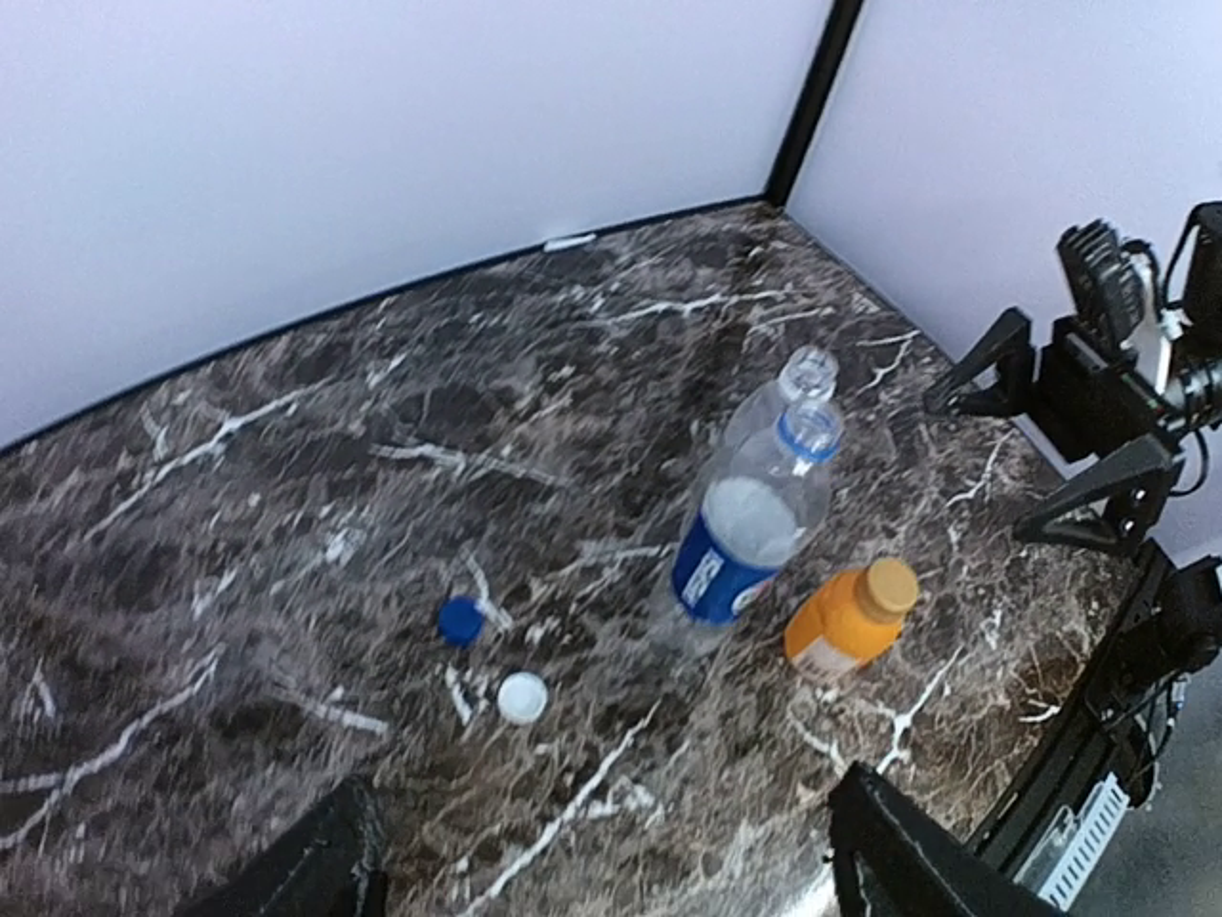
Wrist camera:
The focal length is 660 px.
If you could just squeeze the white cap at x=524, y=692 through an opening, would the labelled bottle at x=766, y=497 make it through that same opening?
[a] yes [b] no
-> [b] no
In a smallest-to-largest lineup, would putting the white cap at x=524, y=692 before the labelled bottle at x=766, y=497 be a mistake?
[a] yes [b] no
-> [b] no
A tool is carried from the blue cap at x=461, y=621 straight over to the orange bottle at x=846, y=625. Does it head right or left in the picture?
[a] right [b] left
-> [a] right
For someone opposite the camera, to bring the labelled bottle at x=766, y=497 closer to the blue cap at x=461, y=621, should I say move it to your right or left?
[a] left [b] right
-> [b] right
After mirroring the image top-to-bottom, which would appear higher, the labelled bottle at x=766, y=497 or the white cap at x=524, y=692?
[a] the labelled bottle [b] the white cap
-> [b] the white cap
